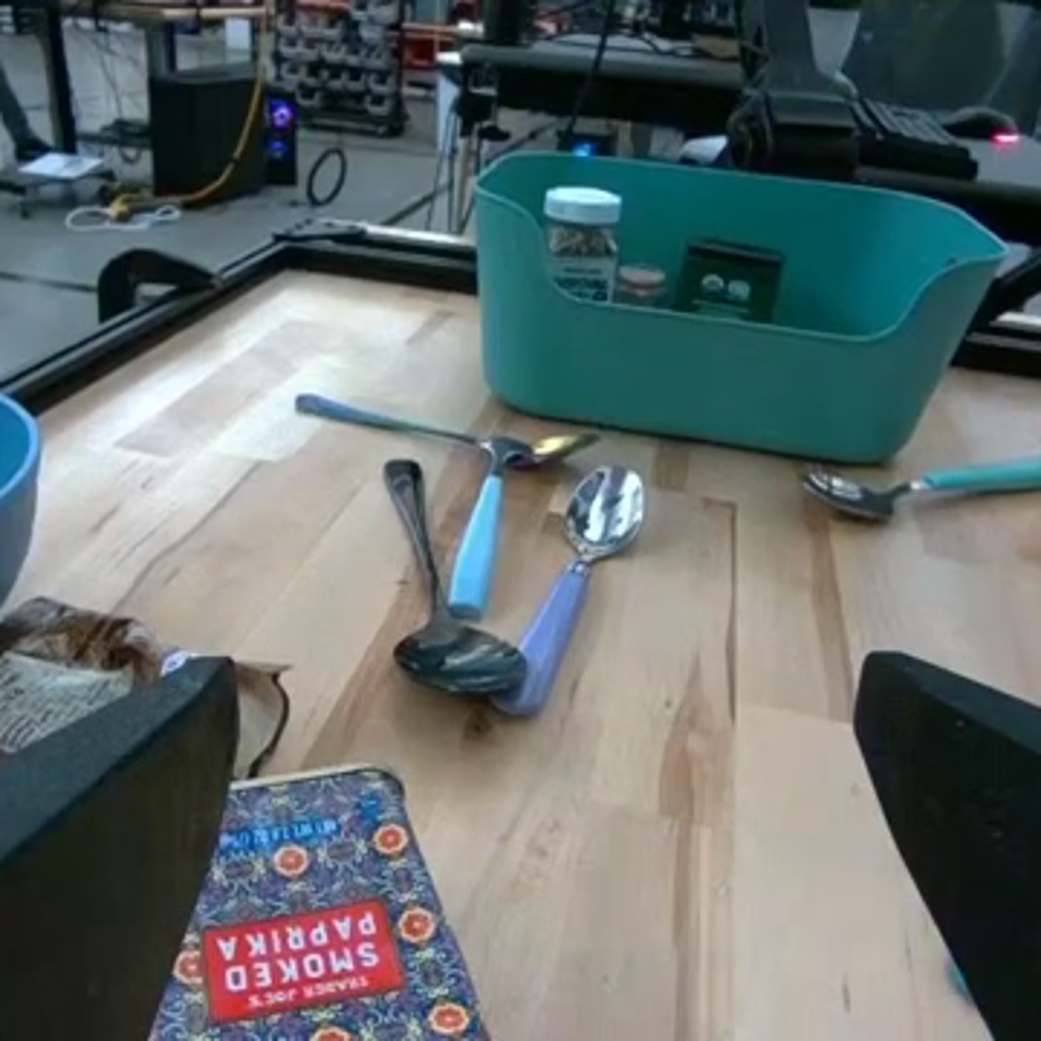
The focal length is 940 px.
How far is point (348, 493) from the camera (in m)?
0.448
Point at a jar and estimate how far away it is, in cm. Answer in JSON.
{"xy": [582, 212], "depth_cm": 54.6}
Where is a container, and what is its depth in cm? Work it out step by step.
Location: (814, 386)
Edges: (478, 268), (958, 339)
Size in the image = sqrt((958 - 478)^2 + (339 - 268)^2) = 485 px
Actual size ≈ 24.7 cm
Distance from the camera = focal length * actual size / size in the image = 940 * 24.7 / 485 = 47.9 cm
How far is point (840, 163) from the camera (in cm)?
63.9
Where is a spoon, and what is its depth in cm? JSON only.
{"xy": [467, 663], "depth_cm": 31.5}
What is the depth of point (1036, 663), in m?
0.368
